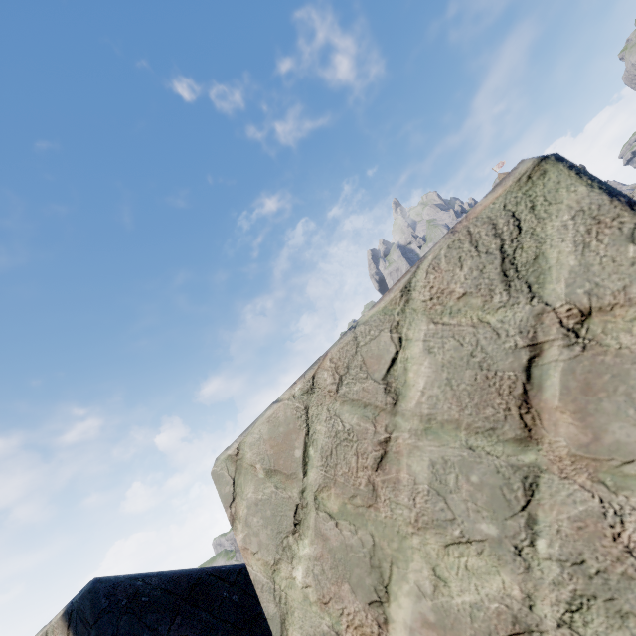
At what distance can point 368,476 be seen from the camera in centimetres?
79

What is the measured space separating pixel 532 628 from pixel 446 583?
15 cm

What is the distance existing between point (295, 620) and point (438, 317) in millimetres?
909

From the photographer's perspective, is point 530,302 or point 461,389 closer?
point 530,302

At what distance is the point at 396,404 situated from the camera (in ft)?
2.50

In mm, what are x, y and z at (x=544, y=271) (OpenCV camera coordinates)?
(437, -89, 615)

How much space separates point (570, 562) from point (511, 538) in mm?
90

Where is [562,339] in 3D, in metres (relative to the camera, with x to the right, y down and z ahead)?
(0.45, 0.04, 0.59)

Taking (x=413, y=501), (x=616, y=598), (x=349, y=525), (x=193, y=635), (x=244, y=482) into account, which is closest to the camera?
(x=616, y=598)

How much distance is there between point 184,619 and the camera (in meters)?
1.72

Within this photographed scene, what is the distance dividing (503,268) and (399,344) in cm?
27

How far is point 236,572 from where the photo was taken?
6.70 feet

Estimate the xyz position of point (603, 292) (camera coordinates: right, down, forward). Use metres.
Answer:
(0.51, -0.04, 0.56)

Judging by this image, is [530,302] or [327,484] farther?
[327,484]

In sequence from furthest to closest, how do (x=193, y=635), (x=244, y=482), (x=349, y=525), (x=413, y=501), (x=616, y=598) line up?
(x=193, y=635), (x=244, y=482), (x=349, y=525), (x=413, y=501), (x=616, y=598)

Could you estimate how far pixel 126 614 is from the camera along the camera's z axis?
159cm

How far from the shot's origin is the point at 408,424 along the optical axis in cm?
74

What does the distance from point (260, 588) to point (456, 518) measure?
667 millimetres

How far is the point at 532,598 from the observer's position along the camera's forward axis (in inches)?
23.0

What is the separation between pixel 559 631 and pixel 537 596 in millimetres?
54

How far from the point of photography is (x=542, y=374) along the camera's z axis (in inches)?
23.8

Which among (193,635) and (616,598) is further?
(193,635)

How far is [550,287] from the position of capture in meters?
0.61
